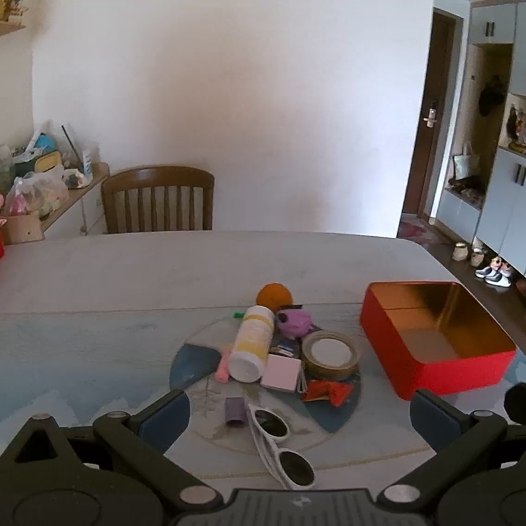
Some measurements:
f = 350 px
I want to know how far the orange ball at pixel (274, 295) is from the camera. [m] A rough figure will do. It's 0.49 m away.
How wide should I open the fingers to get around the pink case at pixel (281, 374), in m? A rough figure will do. 0.04 m
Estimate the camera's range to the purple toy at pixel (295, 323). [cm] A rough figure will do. Depth: 46 cm.
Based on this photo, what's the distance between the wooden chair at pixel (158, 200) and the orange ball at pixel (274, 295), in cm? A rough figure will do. About 99 cm apart.
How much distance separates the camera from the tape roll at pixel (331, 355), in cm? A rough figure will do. It's roughly 44 cm from the lens.
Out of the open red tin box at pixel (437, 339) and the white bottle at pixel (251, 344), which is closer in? It looks like the white bottle is nearer.
